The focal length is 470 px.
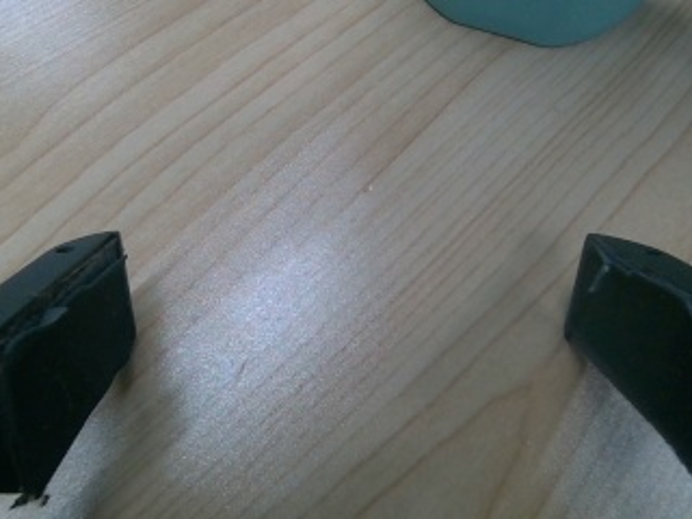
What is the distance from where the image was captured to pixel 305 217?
10.9cm

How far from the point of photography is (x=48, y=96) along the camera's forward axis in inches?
4.61

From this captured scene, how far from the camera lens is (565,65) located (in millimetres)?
133

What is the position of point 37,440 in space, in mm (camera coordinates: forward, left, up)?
(60, 41, -24)

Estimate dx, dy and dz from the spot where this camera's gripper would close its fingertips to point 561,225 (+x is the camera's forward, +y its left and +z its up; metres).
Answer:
(0.000, -0.047, 0.014)

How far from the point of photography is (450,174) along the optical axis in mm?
117

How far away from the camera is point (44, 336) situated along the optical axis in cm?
6.1

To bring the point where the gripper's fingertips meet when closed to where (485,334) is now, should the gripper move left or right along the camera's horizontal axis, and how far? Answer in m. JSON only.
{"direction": "right", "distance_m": 0.026}

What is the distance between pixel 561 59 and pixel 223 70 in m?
0.094

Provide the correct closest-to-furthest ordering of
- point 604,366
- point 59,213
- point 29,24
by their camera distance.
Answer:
point 604,366 < point 59,213 < point 29,24

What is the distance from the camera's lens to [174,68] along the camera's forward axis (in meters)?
0.123

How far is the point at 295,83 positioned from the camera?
12.4cm

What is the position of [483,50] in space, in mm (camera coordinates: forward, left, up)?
(134, -38, 59)

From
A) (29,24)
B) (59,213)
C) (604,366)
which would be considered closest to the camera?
(604,366)

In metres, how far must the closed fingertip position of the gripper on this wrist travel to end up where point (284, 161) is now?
0.036

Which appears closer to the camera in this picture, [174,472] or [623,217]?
[174,472]

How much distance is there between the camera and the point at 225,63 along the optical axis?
0.125 m

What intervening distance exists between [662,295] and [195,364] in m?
0.081

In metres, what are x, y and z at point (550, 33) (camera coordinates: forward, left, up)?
(0.130, -0.056, 0.062)

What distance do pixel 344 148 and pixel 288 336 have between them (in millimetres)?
49

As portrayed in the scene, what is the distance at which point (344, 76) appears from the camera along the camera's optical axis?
0.415 ft

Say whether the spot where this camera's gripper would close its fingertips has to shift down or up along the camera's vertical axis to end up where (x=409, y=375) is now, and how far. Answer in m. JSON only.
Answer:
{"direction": "down", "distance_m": 0.017}

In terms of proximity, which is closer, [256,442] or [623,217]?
[256,442]

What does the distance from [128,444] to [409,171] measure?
86mm

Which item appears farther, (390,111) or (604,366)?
(390,111)

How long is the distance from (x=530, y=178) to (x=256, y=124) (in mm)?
70

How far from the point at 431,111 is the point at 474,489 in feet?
0.292
